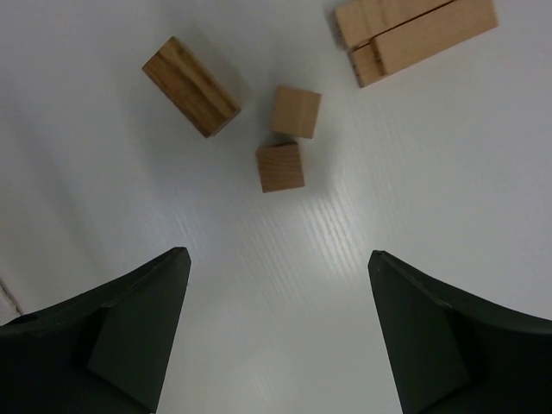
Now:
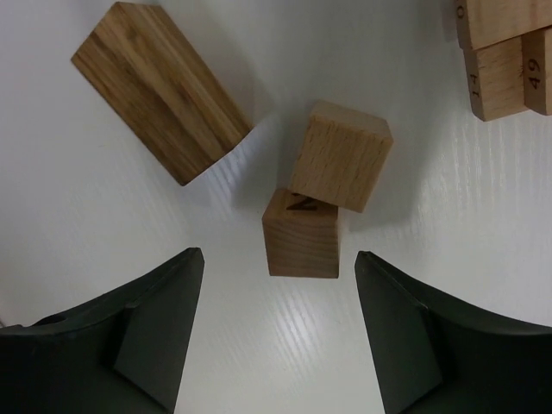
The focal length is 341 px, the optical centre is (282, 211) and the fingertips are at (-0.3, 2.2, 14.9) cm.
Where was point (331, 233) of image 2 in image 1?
[297, 156]
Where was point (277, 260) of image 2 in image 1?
[266, 179]
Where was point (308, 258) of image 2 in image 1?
[286, 174]
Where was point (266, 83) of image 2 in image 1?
[246, 78]
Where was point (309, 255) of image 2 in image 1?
[286, 172]
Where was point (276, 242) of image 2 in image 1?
[265, 166]
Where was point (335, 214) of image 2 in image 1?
[297, 147]
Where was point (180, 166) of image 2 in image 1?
[205, 124]
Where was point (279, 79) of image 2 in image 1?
[254, 76]
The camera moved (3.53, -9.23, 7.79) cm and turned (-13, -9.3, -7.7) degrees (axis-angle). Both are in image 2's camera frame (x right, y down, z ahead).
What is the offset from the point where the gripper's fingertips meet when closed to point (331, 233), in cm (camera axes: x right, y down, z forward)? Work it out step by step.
In image 1: (297, 156)
Lens distortion: small
Without the rotation = (297, 156) rotated by (13, 9.3, 7.7) degrees = (370, 77)
Parallax in y = 77 - 233 = -156 px
Pixels from centre = 77 - 211 = -134 px
Depth = (focal length · move down - pixels from centre · move ahead) / parallax = (341 · (-9.23) - (-134) · 7.79) / (-156) = (-3147.43 - (-1043.86)) / (-156) = -2103.57 / (-156) = 13.5 cm
Right of the camera = (x - centre x) · depth / focal length = (331 - 282) · 13.5 / 341 = 1.9 cm
Down from the camera = (y - centre y) · depth / focal length = (233 - 211) · 13.5 / 341 = 0.9 cm
From the fingertips = (right, down, depth) - fingertips = (1.9, 0.9, 13.5) - (-0.3, 2.2, 14.9) = (2.2, -1.3, -1.4) cm
Between the fingers? no
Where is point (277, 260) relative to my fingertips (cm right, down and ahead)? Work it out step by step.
In image 1: (266, 179)
Lens distortion: small
Without the rotation = (266, 179) rotated by (13, 9.3, 7.7) degrees = (332, 99)
Parallax in y = 99 - 260 = -161 px
Pixels from centre = 99 - 211 = -112 px
Depth = (focal length · move down - pixels from centre · move ahead) / parallax = (341 · (-9.23) - (-112) · 7.79) / (-161) = (-3147.43 - (-872.48)) / (-161) = -2274.95 / (-161) = 14.1 cm
Right of the camera = (x - centre x) · depth / focal length = (277 - 282) · 14.1 / 341 = -0.2 cm
Down from the camera = (y - centre y) · depth / focal length = (260 - 211) · 14.1 / 341 = 2.0 cm
From the fingertips = (right, down, depth) - fingertips = (-0.2, 2.0, 14.1) - (-0.3, 2.2, 14.9) = (0.1, -0.2, -0.8) cm
Between the fingers? yes
